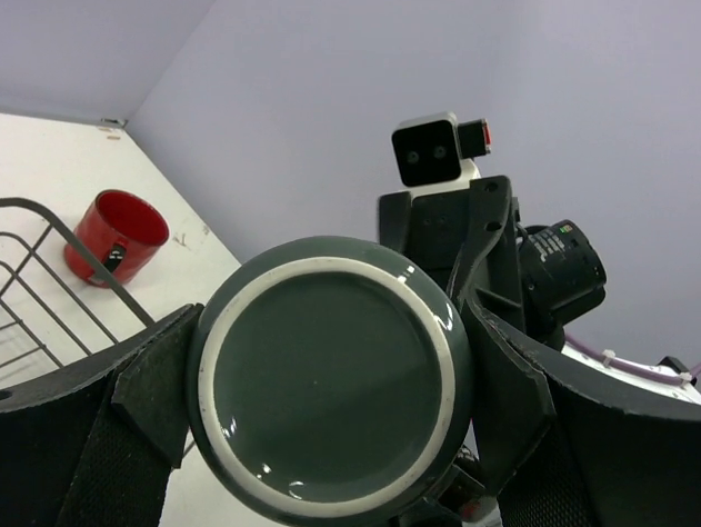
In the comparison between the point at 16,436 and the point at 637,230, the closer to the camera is the point at 16,436.
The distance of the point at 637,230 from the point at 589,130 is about 17.1 centimetres.
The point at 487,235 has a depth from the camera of 22.1 centimetres.
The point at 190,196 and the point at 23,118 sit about 28.5 centimetres from each other.
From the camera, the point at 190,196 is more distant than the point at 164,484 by 72.3 centimetres.
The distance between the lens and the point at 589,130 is 65.0 centimetres.
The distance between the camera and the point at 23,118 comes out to 61.3 centimetres.
